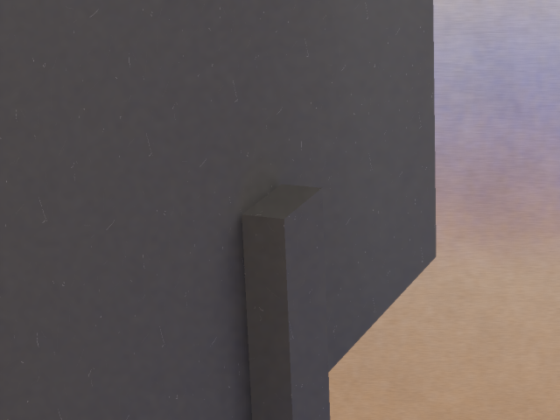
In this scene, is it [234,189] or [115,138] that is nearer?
[115,138]

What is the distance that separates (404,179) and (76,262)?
45.3cm

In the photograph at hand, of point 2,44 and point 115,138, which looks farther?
point 115,138

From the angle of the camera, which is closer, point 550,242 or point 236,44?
point 236,44

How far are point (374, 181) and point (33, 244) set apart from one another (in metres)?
0.43

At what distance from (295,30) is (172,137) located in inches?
6.30

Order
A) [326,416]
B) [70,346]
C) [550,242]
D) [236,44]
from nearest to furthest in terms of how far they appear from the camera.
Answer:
[70,346] → [236,44] → [326,416] → [550,242]

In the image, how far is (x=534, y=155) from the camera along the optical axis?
1.59m

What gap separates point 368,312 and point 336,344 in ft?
0.19

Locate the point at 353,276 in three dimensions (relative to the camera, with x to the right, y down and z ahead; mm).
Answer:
(47, 43, 1110)

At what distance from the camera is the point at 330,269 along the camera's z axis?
3.512ft

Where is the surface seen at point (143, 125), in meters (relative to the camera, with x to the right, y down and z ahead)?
(-0.065, -0.040, 0.821)

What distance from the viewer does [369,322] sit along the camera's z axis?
1.15 m

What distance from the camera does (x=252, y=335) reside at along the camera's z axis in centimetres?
95.6

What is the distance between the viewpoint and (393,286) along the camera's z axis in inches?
46.70

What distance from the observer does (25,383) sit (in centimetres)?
74.2

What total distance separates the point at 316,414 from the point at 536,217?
66.4 cm

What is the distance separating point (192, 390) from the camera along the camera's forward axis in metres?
0.90

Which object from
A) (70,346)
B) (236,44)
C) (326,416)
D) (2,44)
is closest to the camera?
(2,44)

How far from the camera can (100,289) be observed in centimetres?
79.6

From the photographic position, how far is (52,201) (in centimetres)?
74.8

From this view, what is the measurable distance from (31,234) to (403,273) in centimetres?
50.9

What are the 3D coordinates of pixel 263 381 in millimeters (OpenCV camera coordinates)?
(-9, 95, 962)
